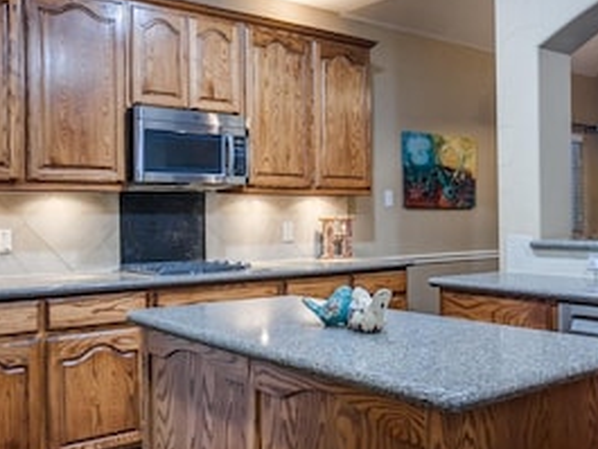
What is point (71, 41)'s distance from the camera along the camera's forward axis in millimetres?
3418

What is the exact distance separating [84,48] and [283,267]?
176 centimetres

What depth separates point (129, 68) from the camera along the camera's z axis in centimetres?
364

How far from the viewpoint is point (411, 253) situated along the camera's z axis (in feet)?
18.4

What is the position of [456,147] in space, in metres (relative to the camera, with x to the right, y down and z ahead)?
(1.38, -0.68, 6.00)

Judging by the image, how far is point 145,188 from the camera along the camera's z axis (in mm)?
3855

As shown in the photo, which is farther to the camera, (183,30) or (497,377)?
(183,30)

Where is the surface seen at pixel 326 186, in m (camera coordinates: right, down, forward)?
(0.18, -0.27, 4.66)

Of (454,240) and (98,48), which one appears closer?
(98,48)

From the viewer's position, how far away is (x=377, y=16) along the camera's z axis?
536 cm

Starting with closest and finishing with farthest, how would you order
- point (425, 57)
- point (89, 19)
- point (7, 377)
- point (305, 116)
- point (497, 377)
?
point (497, 377) → point (7, 377) → point (89, 19) → point (305, 116) → point (425, 57)

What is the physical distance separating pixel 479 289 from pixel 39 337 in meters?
2.01

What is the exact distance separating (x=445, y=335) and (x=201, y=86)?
2.66 metres

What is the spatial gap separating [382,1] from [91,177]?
269 cm

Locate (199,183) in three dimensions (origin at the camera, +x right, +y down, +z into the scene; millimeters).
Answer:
(-594, -239, 3890)

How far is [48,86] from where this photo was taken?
332 centimetres

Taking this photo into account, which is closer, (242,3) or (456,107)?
(242,3)

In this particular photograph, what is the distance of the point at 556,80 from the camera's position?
359 centimetres

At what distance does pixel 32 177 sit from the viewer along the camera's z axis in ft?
10.7

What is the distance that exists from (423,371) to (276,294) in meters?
2.55

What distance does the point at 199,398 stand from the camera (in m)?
1.88

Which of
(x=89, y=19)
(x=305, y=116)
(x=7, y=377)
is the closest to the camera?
(x=7, y=377)

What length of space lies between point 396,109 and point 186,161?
2.33m
